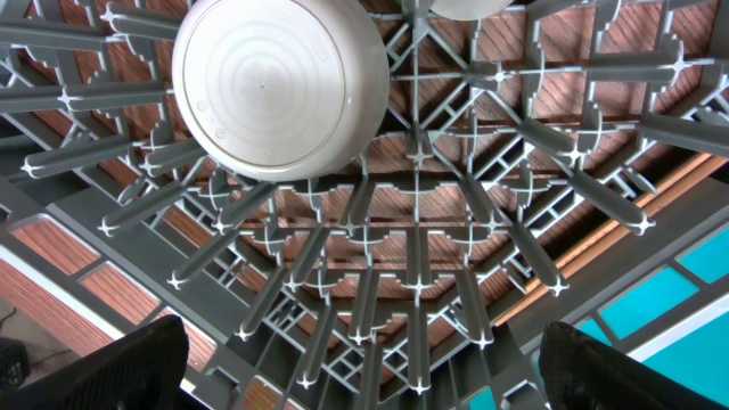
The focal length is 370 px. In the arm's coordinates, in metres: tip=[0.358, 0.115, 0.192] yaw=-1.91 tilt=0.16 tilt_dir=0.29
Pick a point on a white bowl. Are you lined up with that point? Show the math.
White bowl: at (281, 70)
Where the gripper would land: (389, 169)
Offset right in the picture ≈ -0.049 m
Offset up in the picture ≈ 0.067 m
Picture right, in the arm's axes = (cos(yaw), sin(yaw)) = (cos(-1.91), sin(-1.91)) = (-0.333, -0.943)
Picture up, in the arm's axes = (-sin(yaw), cos(yaw)) = (0.943, -0.333)
Move = offset right × picture right + offset up × picture up = -0.049 × (-0.333, -0.943) + 0.067 × (0.943, -0.333) = (0.079, 0.024) m
Target = tip + move = (0.358, 0.115) + (0.079, 0.024) = (0.437, 0.139) m
Distance to move = √(0.079² + 0.024²) = 0.083 m
Lined up (within 0.02 m)? 0.083 ≥ 0.02, so no
